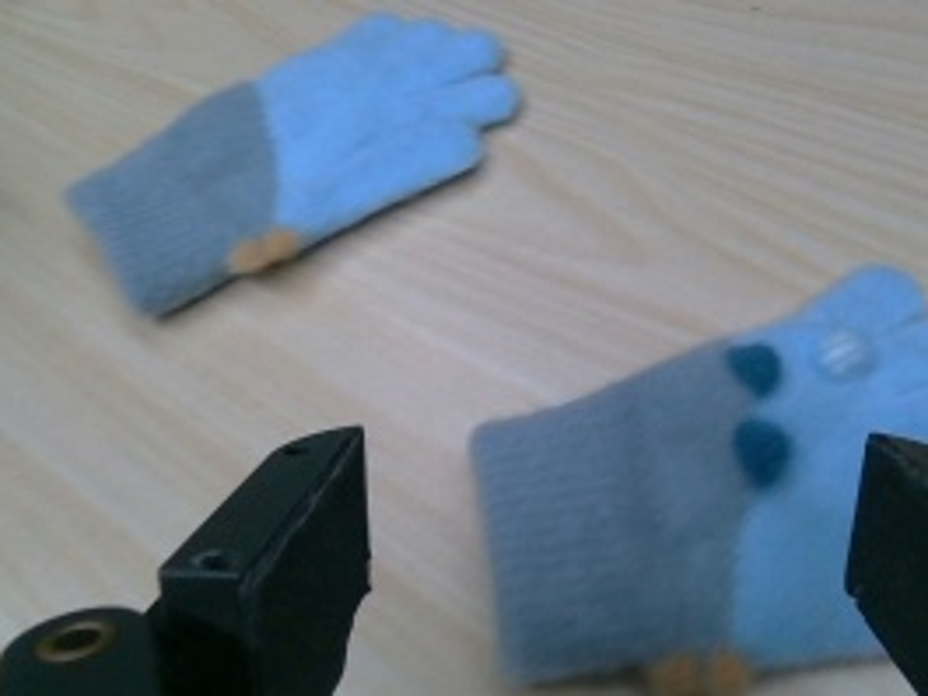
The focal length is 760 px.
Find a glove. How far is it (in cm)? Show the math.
Location: (316, 145)
Endpoints: (104, 250), (502, 51)
Size in the image = √((502 − 104)² + (250 − 51)²) = 445 px
Real size ≈ 13.4 cm
Distance from the camera = focal length × real size ÷ size in the image = 760 × 13.4 ÷ 445 = 22.9 cm
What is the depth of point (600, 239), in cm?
20.8
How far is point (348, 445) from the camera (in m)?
0.09
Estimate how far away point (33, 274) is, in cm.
22.2
